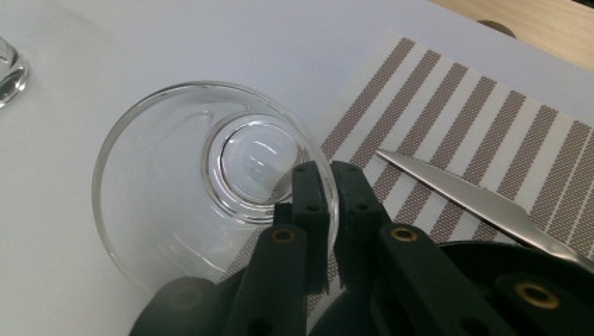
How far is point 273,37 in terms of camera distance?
25.6 cm

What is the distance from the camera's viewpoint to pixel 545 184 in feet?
0.66

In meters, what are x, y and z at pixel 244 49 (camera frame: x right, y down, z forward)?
(-0.043, -0.098, 0.253)

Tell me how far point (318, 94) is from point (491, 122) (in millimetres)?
126

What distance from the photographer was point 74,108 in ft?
0.79

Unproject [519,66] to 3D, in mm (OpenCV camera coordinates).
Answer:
(172, -78, 233)

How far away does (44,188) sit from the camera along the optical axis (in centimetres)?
21.9

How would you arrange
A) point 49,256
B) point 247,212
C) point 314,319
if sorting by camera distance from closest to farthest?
1. point 247,212
2. point 314,319
3. point 49,256

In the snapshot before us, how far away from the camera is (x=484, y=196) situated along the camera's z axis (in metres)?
0.20

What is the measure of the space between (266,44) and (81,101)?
6.17 inches

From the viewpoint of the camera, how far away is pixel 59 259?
20.0cm

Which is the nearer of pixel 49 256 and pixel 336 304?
pixel 336 304

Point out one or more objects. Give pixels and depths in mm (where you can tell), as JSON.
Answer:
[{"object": "clear glass", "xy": [209, 189]}, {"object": "knife", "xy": [482, 203], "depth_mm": 194}]

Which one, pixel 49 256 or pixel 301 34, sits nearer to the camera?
pixel 49 256

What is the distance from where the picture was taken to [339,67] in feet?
0.79

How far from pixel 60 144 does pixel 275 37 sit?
0.618 feet

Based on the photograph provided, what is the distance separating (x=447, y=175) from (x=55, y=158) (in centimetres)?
28.3

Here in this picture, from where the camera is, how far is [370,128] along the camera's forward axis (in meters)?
0.22
